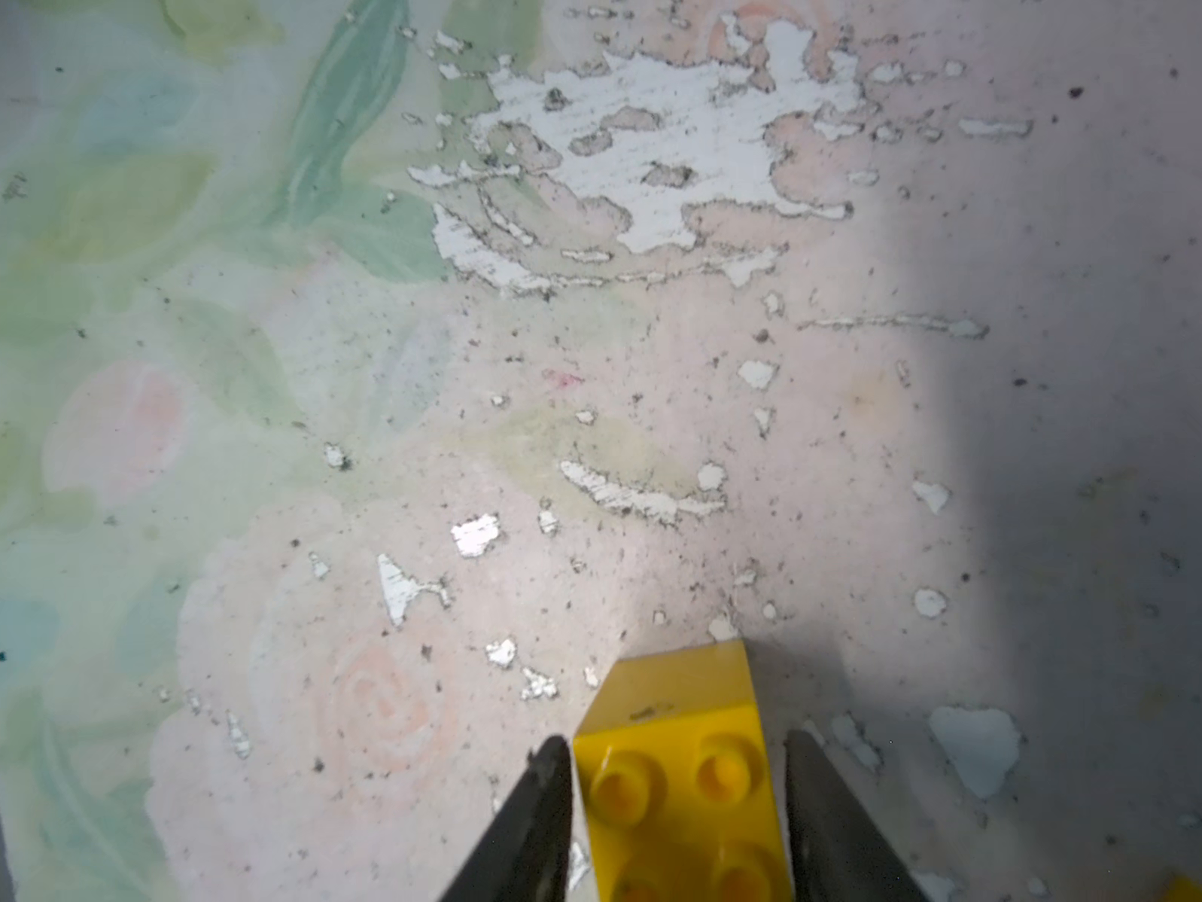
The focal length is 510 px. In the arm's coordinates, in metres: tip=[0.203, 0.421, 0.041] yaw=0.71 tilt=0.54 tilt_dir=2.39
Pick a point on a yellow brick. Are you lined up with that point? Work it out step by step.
Yellow brick: at (678, 772)
Going straight down, the gripper lands at: (667, 757)
Error right in the picture ≈ 0.003 m
Error up in the picture ≈ 0.004 m
Picture right, in the arm's axes = (cos(yaw), sin(yaw)) = (cos(0.71), sin(0.71)) = (0.758, 0.652)
Picture up, in the arm's axes = (-sin(yaw), cos(yaw)) = (-0.652, 0.758)
Move = error right * picture right + error up * picture up = 0.003 * (0.758, 0.652) + 0.004 * (-0.652, 0.758) = (0.000, 0.005) m
New position = tip + move = (0.203, 0.421) + (0.000, 0.005) = (0.203, 0.426) m
Distance to move = sqrt(0.000^2 + 0.005^2) = 0.005 m
Lined up (within 0.02 m)? 0.005 < 0.02, so yes
